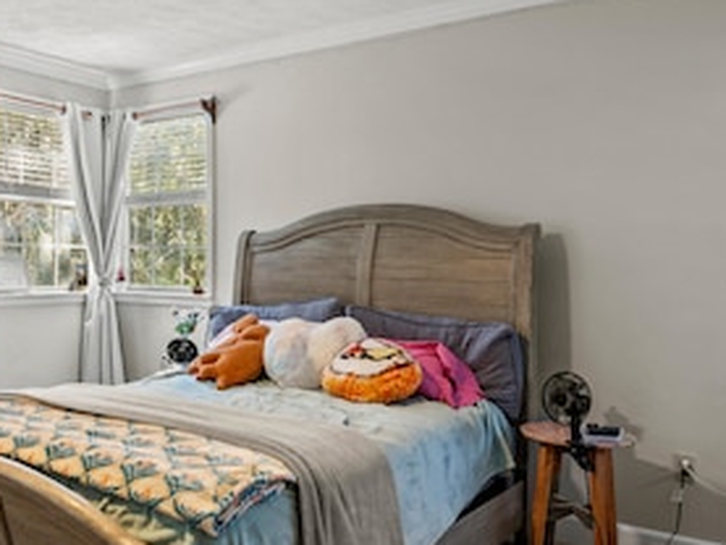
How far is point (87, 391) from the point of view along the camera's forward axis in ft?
9.02

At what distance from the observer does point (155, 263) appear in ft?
16.6

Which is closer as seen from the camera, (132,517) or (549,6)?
(132,517)

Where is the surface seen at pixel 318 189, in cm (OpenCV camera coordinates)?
(-28, -48, 435)

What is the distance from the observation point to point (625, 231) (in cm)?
359

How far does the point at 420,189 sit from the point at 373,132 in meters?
0.43

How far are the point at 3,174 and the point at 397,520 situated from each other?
135 inches

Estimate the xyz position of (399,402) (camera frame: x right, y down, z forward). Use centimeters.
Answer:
(12, 51, 309)

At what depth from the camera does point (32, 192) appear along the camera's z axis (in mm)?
4610

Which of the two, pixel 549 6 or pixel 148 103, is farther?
pixel 148 103

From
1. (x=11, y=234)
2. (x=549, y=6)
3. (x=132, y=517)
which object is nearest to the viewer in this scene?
(x=132, y=517)

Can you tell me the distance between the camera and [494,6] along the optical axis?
380 centimetres

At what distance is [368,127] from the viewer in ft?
13.7

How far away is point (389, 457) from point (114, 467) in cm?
92

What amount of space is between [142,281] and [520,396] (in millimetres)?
2789

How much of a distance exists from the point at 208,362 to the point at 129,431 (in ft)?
3.84

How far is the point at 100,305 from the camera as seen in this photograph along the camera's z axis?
4.92 meters

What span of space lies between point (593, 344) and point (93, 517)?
2531 mm

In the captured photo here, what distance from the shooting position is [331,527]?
2057mm

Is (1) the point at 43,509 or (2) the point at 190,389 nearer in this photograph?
(1) the point at 43,509

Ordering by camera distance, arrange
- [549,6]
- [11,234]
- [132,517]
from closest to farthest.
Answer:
[132,517]
[549,6]
[11,234]

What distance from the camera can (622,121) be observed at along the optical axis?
3.58m

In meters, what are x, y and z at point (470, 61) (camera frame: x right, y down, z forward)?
(0.50, -1.05, 3.90)
